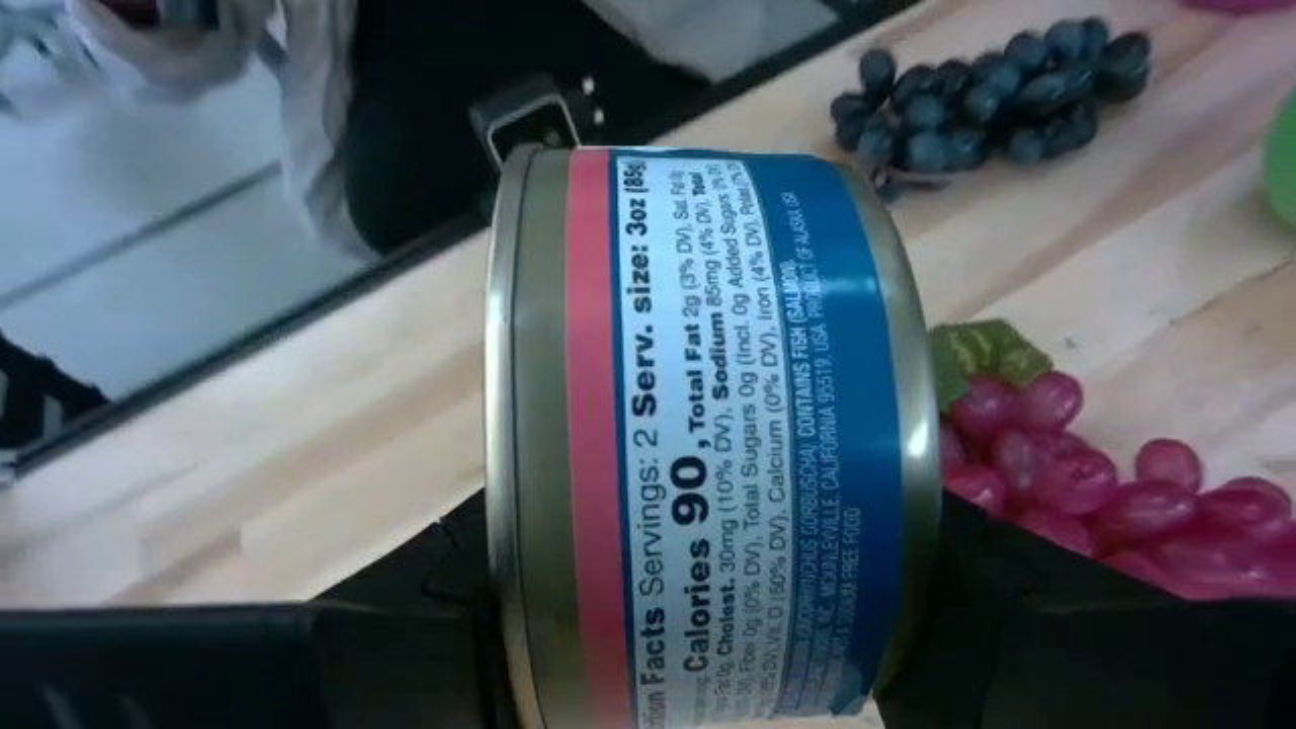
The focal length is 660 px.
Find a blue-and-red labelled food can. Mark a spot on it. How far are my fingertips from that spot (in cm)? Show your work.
Where the fingertips would meet: pixel (708, 471), depth ≈ 10.9 cm
Blue-and-red labelled food can: pixel (713, 472), depth ≈ 6.1 cm
Forward = object depth − fingertip depth = 6.1 − 10.9 = -4.8 cm
Right of the fingertips ≈ -0.4 cm
Down from the fingertips ≈ -0.8 cm
Distance = √(forward² + right² + down²) = √((-4.8)² + (-0.4)² + (-0.8)²) = 4.9 cm
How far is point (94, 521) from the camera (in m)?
0.302
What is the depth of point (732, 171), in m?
0.078
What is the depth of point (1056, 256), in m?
0.275
